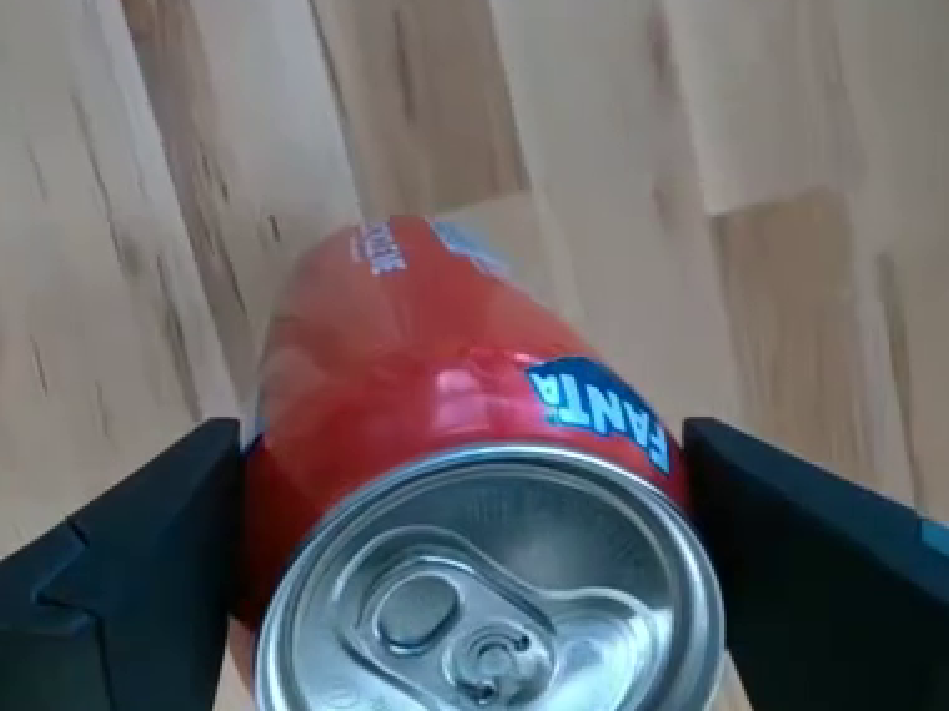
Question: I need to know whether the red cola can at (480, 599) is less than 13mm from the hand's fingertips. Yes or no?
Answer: No.

